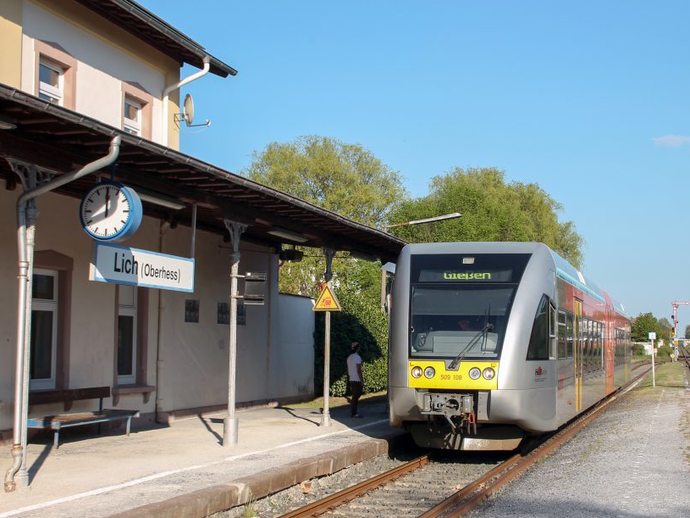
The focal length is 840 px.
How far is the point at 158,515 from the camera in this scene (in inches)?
277

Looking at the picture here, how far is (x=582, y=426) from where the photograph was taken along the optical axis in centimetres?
1598

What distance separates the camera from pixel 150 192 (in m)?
10.3

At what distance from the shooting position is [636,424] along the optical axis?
15.2m

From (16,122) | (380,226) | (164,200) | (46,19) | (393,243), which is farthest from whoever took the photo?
(380,226)

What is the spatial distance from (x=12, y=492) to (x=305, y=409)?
33.4 feet

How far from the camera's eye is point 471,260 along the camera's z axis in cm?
1133

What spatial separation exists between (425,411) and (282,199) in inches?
136

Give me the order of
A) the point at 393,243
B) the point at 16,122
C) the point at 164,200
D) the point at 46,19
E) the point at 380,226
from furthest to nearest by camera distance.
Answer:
the point at 380,226 > the point at 393,243 > the point at 46,19 > the point at 164,200 > the point at 16,122

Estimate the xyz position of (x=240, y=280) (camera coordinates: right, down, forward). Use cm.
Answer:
(-155, 31, 1241)

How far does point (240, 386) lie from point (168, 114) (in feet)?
18.4

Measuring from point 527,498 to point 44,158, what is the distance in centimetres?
597

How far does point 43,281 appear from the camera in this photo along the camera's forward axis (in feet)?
39.0

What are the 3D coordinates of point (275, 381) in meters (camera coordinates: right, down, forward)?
(-1.51, 2.65, 18.24)

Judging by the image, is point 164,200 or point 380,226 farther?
point 380,226

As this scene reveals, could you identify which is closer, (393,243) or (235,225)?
(235,225)

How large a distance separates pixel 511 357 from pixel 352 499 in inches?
111

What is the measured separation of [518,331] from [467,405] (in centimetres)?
115

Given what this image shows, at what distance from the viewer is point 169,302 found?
1452 cm

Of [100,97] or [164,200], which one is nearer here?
[164,200]

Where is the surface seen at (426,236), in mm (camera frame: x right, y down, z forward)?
(4287, -1203, 44069)

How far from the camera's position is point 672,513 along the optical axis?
7.65 meters

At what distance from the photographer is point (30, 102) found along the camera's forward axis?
713cm
